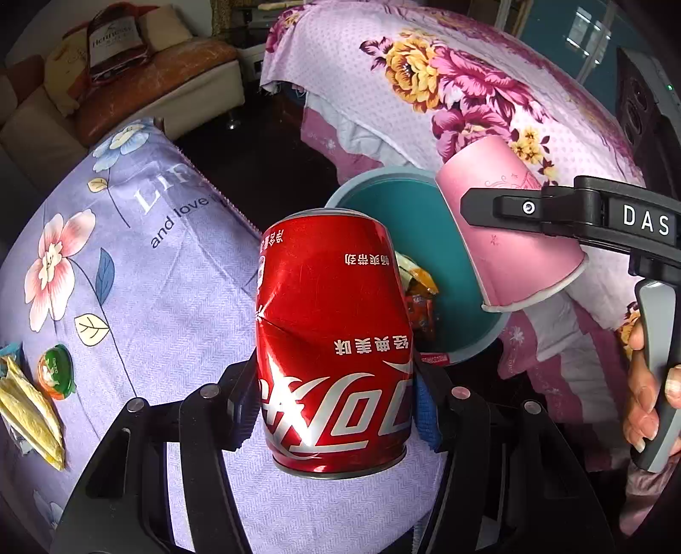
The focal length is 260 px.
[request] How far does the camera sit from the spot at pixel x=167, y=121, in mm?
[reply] 663 millimeters
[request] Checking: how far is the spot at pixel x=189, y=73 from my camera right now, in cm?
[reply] 57.5 centimeters
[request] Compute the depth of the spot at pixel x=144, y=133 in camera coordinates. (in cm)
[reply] 24.6 centimeters
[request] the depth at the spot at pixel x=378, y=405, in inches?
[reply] 2.9 inches
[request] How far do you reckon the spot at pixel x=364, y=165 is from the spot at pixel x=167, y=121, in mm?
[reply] 728 millimeters
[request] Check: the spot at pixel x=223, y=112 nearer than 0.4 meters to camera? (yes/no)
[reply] no
